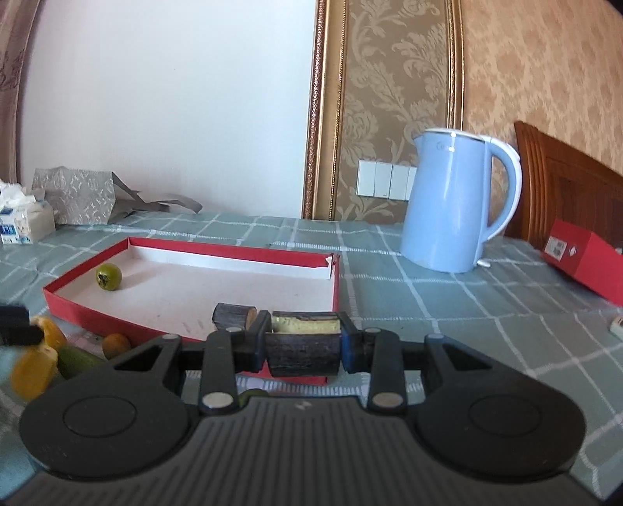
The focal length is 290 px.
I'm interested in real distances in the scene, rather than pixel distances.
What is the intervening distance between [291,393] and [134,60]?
1.006m

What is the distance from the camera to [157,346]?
3.11 inches

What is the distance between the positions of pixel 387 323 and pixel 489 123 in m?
0.761

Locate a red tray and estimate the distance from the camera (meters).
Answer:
(78, 307), 0.212 meters

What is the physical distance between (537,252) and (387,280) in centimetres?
51.0

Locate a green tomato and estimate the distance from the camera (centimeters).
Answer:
(109, 276), 29.1 centimeters

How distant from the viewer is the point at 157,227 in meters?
0.545

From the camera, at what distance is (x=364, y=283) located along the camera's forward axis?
38.7 centimetres

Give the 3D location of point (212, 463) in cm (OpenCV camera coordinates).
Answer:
(-1.5, 3.7, 3.8)

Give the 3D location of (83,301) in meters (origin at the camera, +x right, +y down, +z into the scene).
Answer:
(-0.262, 0.066, 0.271)

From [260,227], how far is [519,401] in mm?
566

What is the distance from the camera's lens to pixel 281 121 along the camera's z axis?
74.7 cm

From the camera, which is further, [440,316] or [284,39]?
[284,39]

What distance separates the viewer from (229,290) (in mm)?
333

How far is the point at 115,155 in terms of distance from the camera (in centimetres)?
77.8

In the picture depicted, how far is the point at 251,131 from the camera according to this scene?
0.759 m

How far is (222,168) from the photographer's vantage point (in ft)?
2.605

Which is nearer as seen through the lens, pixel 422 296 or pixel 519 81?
pixel 422 296

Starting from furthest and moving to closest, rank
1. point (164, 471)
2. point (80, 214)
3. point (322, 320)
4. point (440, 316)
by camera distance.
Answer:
point (80, 214)
point (440, 316)
point (322, 320)
point (164, 471)
